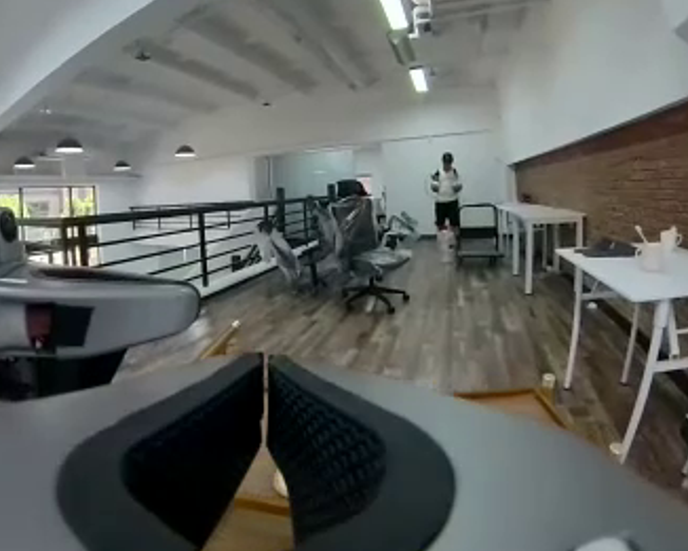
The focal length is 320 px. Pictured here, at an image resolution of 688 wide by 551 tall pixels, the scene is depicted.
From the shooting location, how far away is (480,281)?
374.9 cm

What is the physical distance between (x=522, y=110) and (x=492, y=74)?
142.5cm

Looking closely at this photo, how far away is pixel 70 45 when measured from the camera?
4.151 ft

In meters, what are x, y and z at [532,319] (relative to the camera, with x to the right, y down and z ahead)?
(1.558, 0.409, 2.621)

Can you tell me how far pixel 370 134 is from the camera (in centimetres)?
535.7

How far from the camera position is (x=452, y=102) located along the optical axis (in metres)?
5.011

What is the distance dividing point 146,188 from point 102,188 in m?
0.826

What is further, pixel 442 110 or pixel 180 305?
pixel 442 110

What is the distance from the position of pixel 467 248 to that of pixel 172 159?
4996 mm

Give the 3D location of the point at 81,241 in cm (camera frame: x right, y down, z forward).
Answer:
(-197.4, -16.5, 190.6)

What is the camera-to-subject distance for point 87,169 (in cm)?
411.4

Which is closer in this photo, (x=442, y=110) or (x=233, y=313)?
(x=233, y=313)

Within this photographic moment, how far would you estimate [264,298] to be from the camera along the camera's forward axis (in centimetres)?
335.0

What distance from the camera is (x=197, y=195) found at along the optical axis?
15.580 feet

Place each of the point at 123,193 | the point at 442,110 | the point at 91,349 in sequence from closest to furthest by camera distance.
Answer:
the point at 91,349 → the point at 123,193 → the point at 442,110

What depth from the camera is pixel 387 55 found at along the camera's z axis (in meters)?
4.586

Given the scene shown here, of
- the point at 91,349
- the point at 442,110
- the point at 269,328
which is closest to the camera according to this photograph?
the point at 91,349

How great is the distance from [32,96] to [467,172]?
607.9 centimetres

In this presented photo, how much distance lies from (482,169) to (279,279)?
151.56 inches

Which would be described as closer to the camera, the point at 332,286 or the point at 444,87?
the point at 332,286

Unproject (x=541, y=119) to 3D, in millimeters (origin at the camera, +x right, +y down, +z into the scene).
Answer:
(2389, -1657, 3282)

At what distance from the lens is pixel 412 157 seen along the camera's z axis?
5392 mm

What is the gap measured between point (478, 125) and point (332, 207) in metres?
3.627
